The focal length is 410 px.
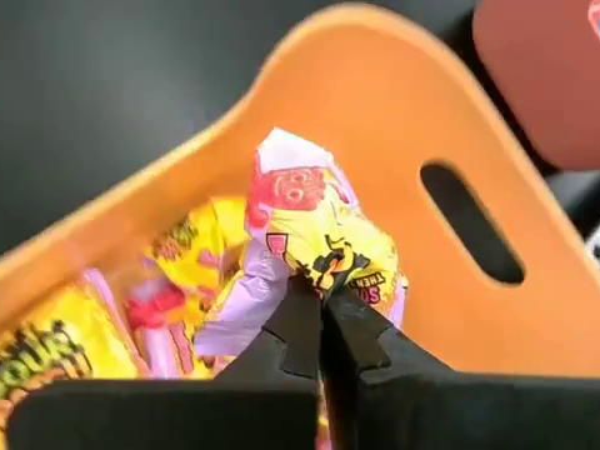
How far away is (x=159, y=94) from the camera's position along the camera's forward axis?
0.703ft

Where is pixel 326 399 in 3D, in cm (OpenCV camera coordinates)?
(0.5, 3.7, 8.6)

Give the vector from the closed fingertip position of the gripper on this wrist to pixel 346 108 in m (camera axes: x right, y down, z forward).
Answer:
(0.015, -0.064, 0.047)

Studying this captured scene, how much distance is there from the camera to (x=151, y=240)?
19.8cm

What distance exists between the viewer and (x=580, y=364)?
156 mm

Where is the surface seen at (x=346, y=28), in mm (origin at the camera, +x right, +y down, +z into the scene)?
(14, -59, 124)

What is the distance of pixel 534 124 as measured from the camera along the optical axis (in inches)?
11.86

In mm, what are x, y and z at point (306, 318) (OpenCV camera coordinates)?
(1, 18, 79)

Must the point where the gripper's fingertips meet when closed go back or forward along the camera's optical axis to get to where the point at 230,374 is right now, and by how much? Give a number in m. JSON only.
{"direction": "back", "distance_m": 0.052}

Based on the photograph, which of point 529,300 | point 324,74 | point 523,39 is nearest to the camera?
point 324,74

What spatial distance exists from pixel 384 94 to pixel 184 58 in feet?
0.423

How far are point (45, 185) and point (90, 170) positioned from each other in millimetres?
22

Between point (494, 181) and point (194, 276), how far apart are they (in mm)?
127

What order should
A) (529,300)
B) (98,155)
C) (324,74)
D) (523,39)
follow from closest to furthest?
(324,74) → (529,300) → (98,155) → (523,39)

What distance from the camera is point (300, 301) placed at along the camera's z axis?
0.088m

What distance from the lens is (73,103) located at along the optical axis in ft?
0.645

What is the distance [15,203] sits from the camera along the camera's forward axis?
18.1 centimetres

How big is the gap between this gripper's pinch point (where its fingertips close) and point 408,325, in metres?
0.110

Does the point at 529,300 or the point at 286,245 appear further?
the point at 529,300

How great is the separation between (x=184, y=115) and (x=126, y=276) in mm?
92

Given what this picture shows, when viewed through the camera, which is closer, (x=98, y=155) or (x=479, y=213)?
(x=98, y=155)

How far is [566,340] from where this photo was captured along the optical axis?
15.6 centimetres

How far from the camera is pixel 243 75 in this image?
235 millimetres

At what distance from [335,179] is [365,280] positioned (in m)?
0.028

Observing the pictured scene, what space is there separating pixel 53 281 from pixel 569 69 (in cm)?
30.7

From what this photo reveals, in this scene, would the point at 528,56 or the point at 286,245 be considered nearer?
the point at 286,245

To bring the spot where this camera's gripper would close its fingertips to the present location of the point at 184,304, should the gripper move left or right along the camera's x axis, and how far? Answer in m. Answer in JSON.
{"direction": "left", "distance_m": 0.058}
